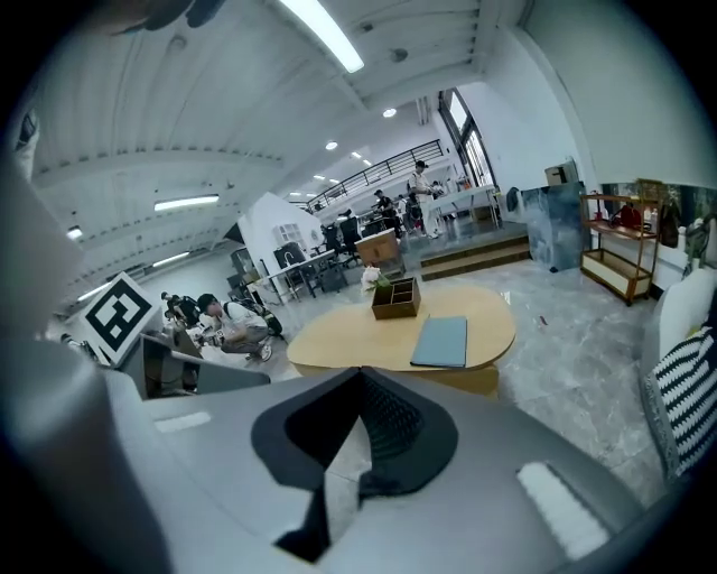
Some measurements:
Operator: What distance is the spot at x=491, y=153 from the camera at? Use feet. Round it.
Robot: about 7 feet
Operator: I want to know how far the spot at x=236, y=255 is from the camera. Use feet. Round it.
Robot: about 16 feet
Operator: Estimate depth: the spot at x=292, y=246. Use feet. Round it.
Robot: about 14 feet
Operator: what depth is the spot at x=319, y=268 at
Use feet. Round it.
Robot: about 12 feet
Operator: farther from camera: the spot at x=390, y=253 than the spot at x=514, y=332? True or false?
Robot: true
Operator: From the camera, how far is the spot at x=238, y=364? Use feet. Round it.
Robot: about 6 feet
